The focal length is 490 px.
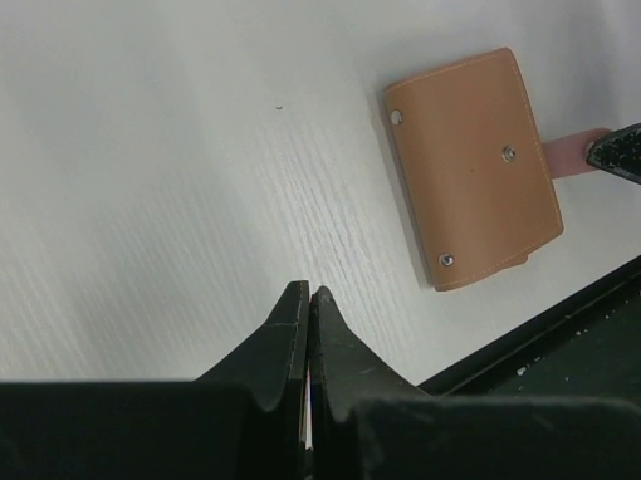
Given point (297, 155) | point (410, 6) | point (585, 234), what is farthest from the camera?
point (585, 234)

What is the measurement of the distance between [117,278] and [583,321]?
0.26 metres

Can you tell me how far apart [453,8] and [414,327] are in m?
0.17

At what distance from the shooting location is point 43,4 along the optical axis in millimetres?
195

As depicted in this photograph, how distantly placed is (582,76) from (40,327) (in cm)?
31.8

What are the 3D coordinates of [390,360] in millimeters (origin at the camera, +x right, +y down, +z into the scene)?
(35, 61, 252)

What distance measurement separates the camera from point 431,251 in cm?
24.5

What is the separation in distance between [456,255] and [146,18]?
0.18 m

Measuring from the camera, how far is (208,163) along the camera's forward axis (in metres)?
0.22

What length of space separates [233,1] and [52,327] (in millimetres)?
164

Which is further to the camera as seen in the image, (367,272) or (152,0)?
(367,272)

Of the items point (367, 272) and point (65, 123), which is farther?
point (367, 272)

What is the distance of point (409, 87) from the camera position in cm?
23.6

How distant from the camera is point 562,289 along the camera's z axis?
291mm

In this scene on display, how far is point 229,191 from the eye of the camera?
0.731ft

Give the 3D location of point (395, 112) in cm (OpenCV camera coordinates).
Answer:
(3.6, -6.3, 24.1)

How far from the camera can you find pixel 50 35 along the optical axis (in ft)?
0.64

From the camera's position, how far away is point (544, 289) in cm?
28.7

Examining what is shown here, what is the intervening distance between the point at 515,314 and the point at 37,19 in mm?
276

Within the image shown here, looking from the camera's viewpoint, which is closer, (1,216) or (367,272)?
(1,216)

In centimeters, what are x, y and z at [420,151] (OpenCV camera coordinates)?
(4.8, -4.3, 23.8)

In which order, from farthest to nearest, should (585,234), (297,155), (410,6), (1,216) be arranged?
(585,234) > (410,6) > (297,155) > (1,216)

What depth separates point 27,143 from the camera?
0.19 meters
